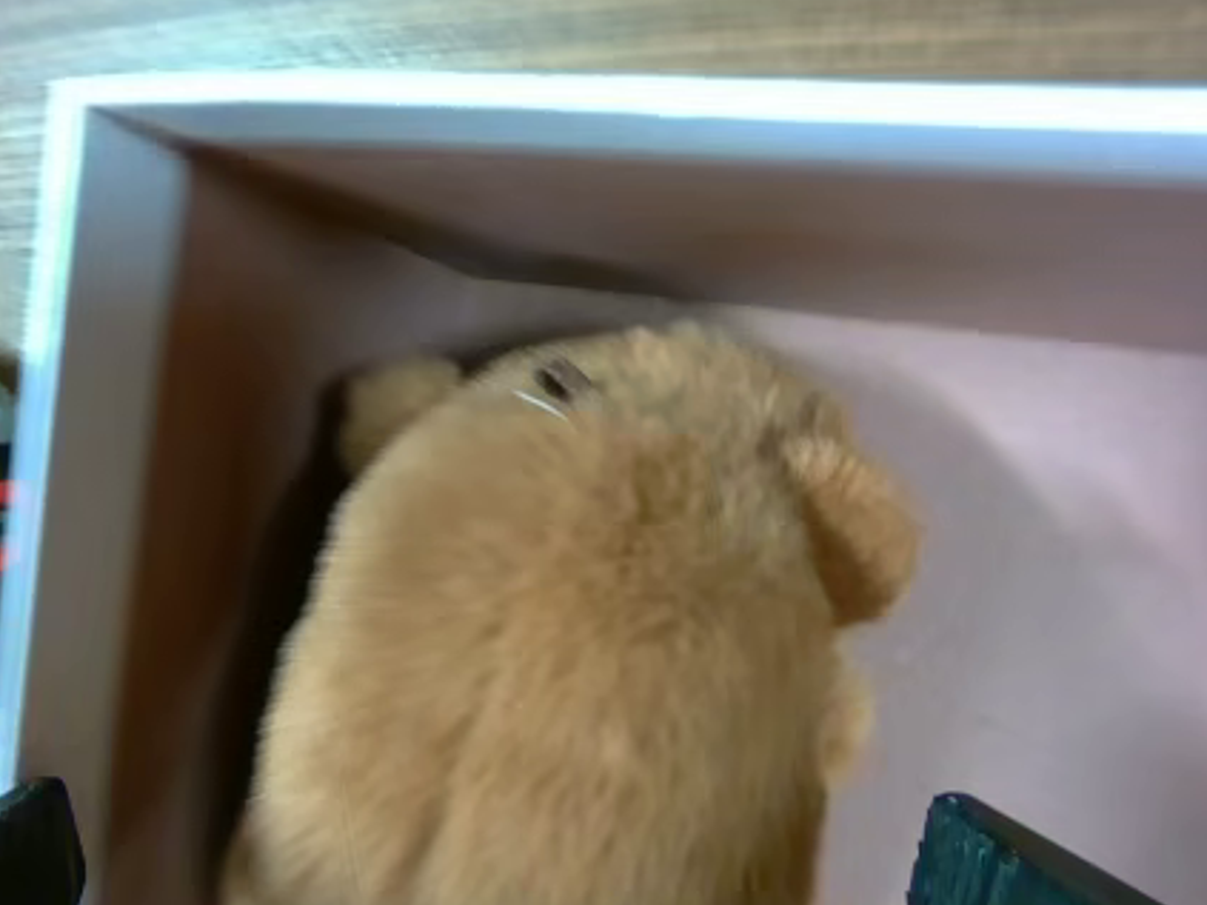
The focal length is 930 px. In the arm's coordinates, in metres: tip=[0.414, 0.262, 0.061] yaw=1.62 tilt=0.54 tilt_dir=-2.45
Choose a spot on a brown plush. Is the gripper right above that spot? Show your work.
Brown plush: pixel (569, 715)
Where the gripper would land: (512, 827)
Error right in the image ~ 0.006 m
Error up in the image ~ 0.012 m
Image right, in the arm's axes = (cos(yaw), sin(yaw)) = (cos(1.62), sin(1.62)) = (-0.049, 0.999)
Image up, in the arm's axes = (-sin(yaw), cos(yaw)) = (-0.999, -0.049)
Move = error right * image right + error up * image up = 0.006 * (-0.049, 0.999) + 0.012 * (-0.999, -0.049) = (-0.012, 0.005) m
Goal = tip + move = (0.414, 0.262) + (-0.012, 0.005) = (0.402, 0.267) m
Distance to move = sqrt((-0.012)**2 + 0.005**2) = 0.013 m
Lined up (within 0.02 m)? 0.013 < 0.02, so yes
